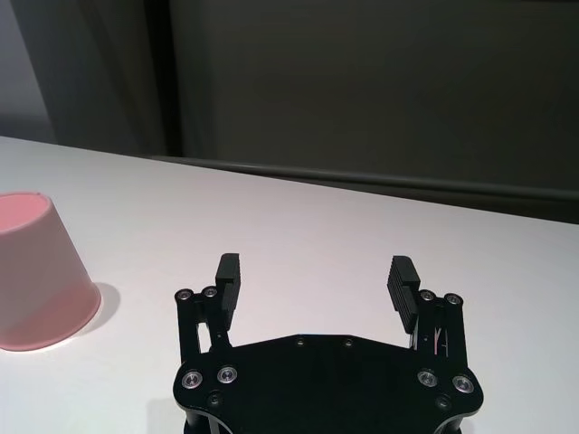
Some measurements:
the point at (325, 23) camera distance: 29.5 inches
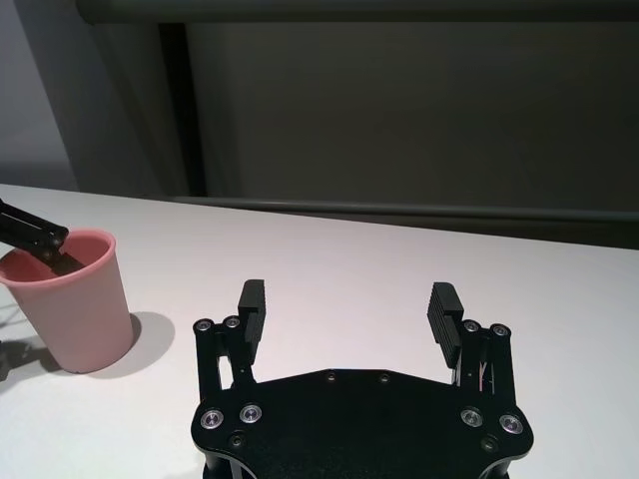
the point at (194, 403) camera distance: 9.9 inches
